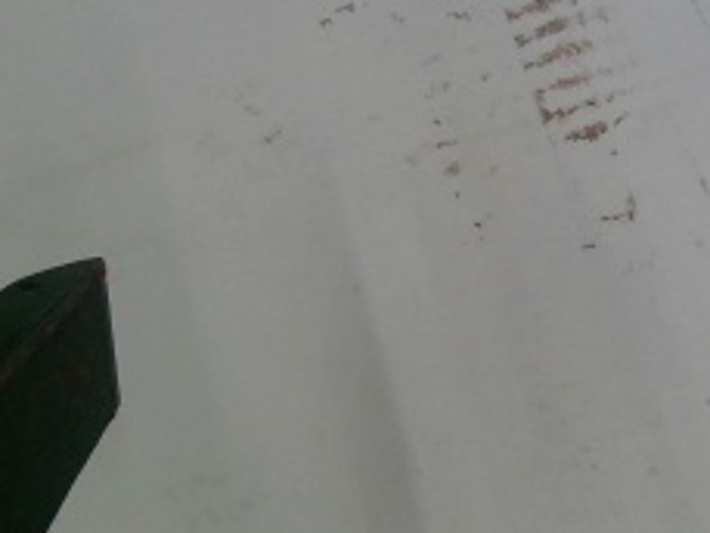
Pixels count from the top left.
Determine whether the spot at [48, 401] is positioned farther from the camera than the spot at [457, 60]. no
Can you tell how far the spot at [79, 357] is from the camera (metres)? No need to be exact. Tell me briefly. Roughly 0.09 m.
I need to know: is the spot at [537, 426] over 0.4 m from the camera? no
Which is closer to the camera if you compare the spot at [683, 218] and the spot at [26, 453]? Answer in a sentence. The spot at [26, 453] is nearer.
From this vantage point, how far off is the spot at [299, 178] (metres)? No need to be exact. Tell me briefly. Somewhere near 0.25 m.
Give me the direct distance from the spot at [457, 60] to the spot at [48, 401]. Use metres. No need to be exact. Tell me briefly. About 0.22 m.
